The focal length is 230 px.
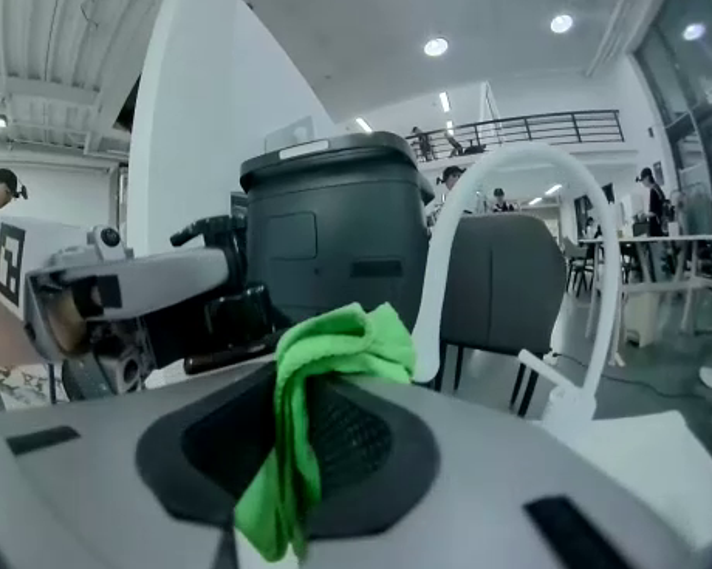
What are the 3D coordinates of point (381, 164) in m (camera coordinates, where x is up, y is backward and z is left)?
(0.286, -0.530, -0.071)

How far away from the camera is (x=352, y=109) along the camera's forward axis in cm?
479.6

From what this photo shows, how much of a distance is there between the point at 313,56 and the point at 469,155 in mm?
3855

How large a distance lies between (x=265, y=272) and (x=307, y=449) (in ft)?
1.878

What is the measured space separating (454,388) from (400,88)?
229.32 inches

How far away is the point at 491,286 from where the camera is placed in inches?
26.19

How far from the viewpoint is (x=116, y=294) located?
0.080m

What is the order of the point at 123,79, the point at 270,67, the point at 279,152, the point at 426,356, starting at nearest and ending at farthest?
the point at 426,356 < the point at 279,152 < the point at 123,79 < the point at 270,67

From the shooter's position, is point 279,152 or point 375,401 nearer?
point 375,401

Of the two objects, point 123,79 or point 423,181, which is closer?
point 423,181

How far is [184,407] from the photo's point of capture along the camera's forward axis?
0.056 m

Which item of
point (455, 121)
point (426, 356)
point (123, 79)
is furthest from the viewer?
point (455, 121)

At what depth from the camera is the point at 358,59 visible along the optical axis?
3488 millimetres

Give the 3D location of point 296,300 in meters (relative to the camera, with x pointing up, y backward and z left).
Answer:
(-0.045, -0.604, 0.155)

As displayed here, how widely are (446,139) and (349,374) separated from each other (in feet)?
19.987

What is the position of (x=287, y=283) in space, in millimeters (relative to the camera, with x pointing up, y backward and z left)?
(0, -603, 182)

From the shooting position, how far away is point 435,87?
4261 millimetres

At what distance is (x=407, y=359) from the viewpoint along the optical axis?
0.112 metres

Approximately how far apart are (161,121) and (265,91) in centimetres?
211.6

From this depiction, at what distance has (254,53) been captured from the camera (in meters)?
1.539

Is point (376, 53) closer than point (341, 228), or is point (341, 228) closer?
point (341, 228)

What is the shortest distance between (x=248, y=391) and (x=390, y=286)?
50.4 centimetres

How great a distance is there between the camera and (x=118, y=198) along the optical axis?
4.219ft
